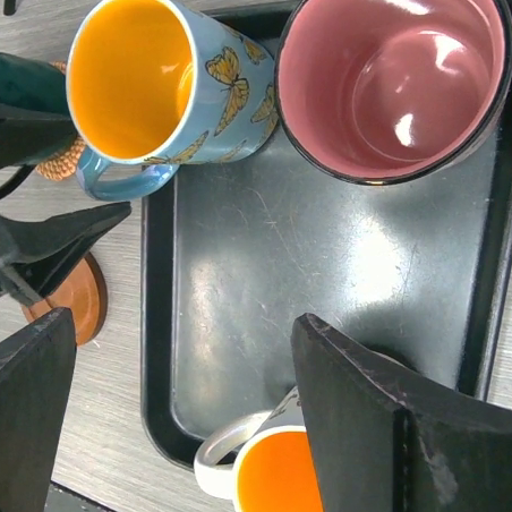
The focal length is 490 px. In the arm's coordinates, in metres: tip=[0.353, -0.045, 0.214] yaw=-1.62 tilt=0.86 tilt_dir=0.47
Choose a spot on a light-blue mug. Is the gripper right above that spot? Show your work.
Light-blue mug: pixel (169, 80)
Where the gripper would land: (341, 247)
Error right in the picture ~ -0.094 m
Error up in the picture ~ 0.104 m
Picture right, in the arm's axes = (cos(yaw), sin(yaw)) = (cos(-1.62), sin(-1.62)) = (-0.049, -0.999)
Picture up, in the arm's axes = (-sin(yaw), cos(yaw)) = (0.999, -0.049)
Move = error right * picture right + error up * picture up = -0.094 * (-0.049, -0.999) + 0.104 * (0.999, -0.049) = (0.109, 0.089) m
New position = tip + move = (0.353, -0.045) + (0.109, 0.089) = (0.462, 0.044) m
Length of the move = sqrt(0.109**2 + 0.089**2) = 0.141 m
Lined up (within 0.02 m)? 0.141 >= 0.02, so no
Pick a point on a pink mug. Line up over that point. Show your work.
Pink mug: pixel (397, 51)
Where the gripper would land: (341, 247)
Error right in the picture ~ 0.030 m
Error up in the picture ~ 0.116 m
Picture right, in the arm's axes = (cos(yaw), sin(yaw)) = (cos(-1.62), sin(-1.62)) = (-0.049, -0.999)
Picture up, in the arm's axes = (-sin(yaw), cos(yaw)) = (0.999, -0.049)
Move = error right * picture right + error up * picture up = 0.030 * (-0.049, -0.999) + 0.116 * (0.999, -0.049) = (0.114, -0.036) m
New position = tip + move = (0.353, -0.045) + (0.114, -0.036) = (0.467, -0.081) m
Length of the move = sqrt(0.114**2 + (-0.036)**2) = 0.120 m
Lined up to begin with (within 0.02 m)? 0.120 >= 0.02, so no
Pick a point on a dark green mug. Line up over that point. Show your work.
Dark green mug: pixel (6, 79)
Where the gripper would land: (341, 247)
Error right in the picture ~ -0.217 m
Error up in the picture ~ 0.114 m
Picture right, in the arm's axes = (cos(yaw), sin(yaw)) = (cos(-1.62), sin(-1.62)) = (-0.049, -0.999)
Picture up, in the arm's axes = (-sin(yaw), cos(yaw)) = (0.999, -0.049)
Move = error right * picture right + error up * picture up = -0.217 * (-0.049, -0.999) + 0.114 * (0.999, -0.049) = (0.125, 0.211) m
New position = tip + move = (0.353, -0.045) + (0.125, 0.211) = (0.478, 0.166) m
Length of the move = sqrt(0.125**2 + 0.211**2) = 0.245 m
Lined up to begin with (within 0.02 m)? 0.245 >= 0.02, so no
